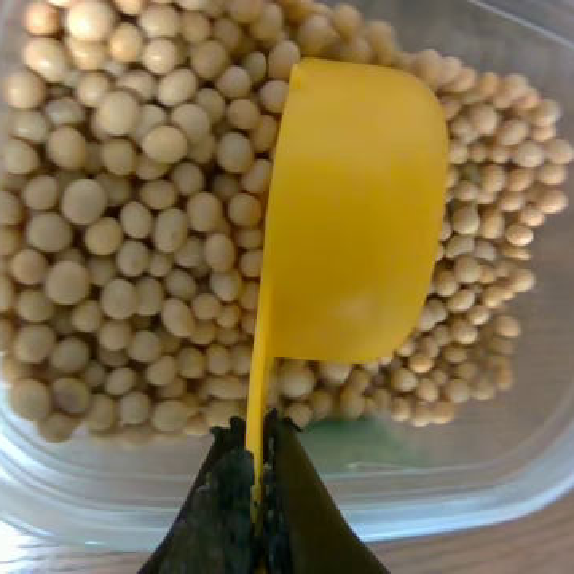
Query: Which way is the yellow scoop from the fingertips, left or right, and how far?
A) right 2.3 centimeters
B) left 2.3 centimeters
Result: A
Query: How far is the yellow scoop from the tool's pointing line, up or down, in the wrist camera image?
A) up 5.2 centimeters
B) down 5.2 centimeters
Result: A
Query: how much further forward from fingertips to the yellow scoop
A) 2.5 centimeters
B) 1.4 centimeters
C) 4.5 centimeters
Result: A
